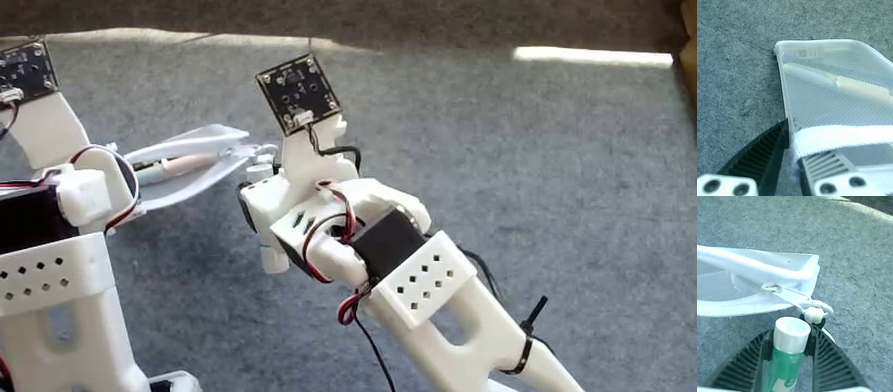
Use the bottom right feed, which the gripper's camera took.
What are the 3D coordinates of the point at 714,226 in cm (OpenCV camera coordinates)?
(-15.4, -13.0, 38.0)

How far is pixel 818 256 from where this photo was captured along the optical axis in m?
0.30

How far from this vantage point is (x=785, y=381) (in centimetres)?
12.4

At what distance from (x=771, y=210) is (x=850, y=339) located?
27.3cm

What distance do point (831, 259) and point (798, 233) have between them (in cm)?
7.9

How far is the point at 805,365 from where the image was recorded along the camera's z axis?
9.92 inches

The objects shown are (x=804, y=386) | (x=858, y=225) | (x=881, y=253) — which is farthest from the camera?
(x=858, y=225)

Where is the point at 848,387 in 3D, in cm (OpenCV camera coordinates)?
(2.2, 3.8, 7.9)

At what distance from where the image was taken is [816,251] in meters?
0.32

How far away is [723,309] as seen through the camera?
0.13 m

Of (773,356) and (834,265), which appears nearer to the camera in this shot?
(773,356)

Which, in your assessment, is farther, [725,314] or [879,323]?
[879,323]

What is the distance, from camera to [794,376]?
125 mm

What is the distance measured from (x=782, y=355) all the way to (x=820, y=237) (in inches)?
9.99

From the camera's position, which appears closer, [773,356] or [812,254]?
[773,356]

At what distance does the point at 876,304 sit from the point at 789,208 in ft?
0.77

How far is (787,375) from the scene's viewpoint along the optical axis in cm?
12.2

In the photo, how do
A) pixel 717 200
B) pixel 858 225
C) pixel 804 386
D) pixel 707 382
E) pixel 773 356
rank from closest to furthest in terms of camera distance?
pixel 707 382, pixel 773 356, pixel 804 386, pixel 858 225, pixel 717 200

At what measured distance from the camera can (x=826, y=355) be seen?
0.10m

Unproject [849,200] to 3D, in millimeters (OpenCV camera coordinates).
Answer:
(98, -167, 351)

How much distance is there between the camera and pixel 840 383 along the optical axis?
0.08 meters

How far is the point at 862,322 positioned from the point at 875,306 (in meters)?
0.03

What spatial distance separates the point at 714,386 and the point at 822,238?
29.2 centimetres
